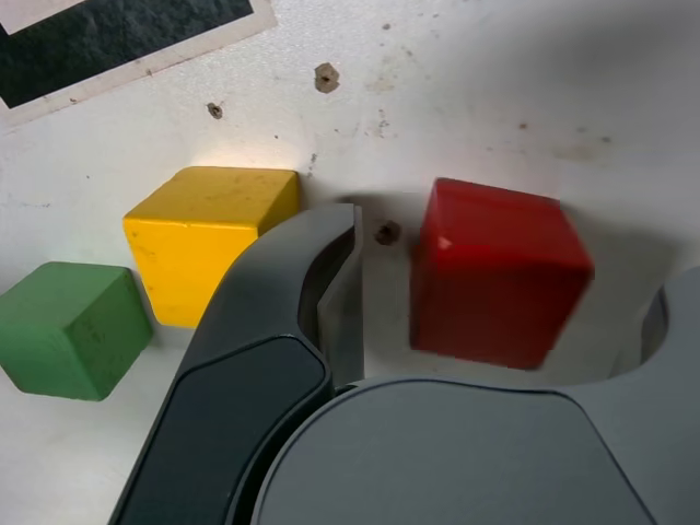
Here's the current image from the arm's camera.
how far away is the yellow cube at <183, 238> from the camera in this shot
About 12.7 centimeters.
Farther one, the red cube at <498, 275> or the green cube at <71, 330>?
The green cube is further away.
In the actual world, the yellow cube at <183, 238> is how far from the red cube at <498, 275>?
Around 9.0 centimeters.
